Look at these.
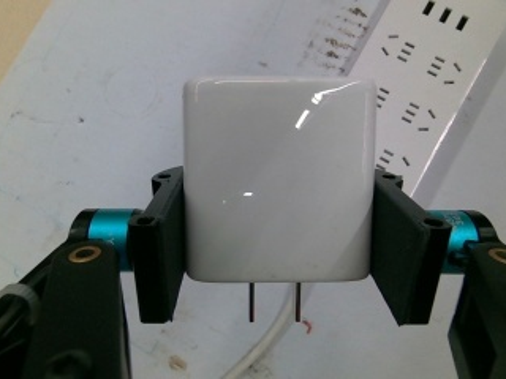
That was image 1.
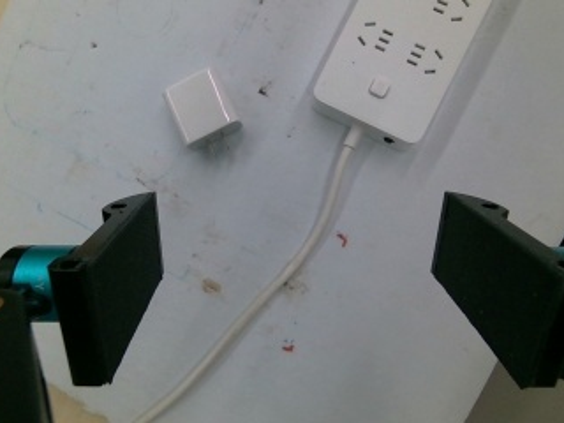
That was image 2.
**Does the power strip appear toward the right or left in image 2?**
Right

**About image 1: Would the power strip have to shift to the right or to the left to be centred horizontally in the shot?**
Left

